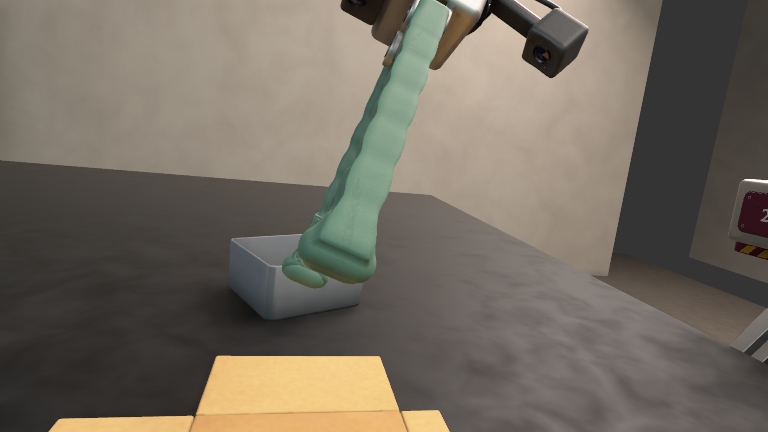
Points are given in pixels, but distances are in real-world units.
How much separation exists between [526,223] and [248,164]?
2241 mm

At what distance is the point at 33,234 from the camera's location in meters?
0.66

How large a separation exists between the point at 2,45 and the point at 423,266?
3.38 m

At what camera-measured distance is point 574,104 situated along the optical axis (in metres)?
3.56

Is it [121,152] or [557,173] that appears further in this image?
[557,173]

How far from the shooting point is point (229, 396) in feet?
1.04

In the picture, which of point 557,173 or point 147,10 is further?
point 557,173

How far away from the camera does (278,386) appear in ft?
1.10

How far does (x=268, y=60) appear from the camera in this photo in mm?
3071

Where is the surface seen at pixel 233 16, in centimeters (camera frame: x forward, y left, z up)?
(297.8, 100.5, 133.3)

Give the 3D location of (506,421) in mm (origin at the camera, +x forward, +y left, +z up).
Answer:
(329, -91, -152)

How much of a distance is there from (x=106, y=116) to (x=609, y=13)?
374.1 cm

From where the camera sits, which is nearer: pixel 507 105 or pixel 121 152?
pixel 121 152

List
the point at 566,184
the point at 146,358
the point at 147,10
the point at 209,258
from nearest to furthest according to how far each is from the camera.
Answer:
the point at 146,358
the point at 209,258
the point at 147,10
the point at 566,184

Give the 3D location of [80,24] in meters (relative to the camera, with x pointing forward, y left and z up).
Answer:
(2.823, 1.922, 1.213)

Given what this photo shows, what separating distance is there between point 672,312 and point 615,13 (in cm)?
229.3

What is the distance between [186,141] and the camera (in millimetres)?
3071

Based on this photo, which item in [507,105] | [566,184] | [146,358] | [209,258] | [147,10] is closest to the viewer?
[146,358]

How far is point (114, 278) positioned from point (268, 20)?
2900 mm

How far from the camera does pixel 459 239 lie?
3.102ft

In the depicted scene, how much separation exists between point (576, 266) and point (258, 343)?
388.4cm

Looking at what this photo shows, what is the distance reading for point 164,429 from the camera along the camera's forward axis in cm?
27.8

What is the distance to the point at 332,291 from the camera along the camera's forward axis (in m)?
0.49
